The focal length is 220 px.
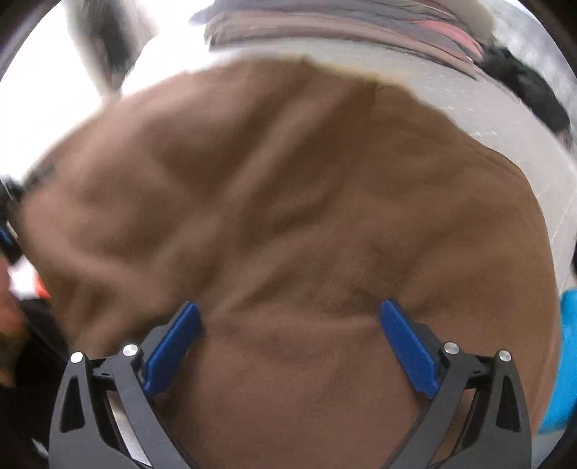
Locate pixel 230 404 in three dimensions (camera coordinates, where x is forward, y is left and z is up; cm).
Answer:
(9.8, 3.3, -9.5)

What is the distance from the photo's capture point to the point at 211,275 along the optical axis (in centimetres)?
13.2

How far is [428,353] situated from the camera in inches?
2.67

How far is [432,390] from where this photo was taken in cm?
5.4

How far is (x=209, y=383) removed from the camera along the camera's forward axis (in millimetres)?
104

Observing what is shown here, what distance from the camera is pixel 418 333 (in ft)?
0.272

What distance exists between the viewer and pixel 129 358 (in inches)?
2.45

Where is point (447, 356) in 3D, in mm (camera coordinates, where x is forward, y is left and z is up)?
(62, -64, -47)

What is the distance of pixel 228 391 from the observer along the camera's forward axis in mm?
103

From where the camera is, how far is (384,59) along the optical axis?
0.302 meters

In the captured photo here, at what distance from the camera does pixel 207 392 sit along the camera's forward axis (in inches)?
3.98

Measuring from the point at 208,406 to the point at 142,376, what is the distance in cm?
6.0

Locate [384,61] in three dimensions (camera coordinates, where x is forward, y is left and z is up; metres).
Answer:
(0.298, -0.189, 0.346)
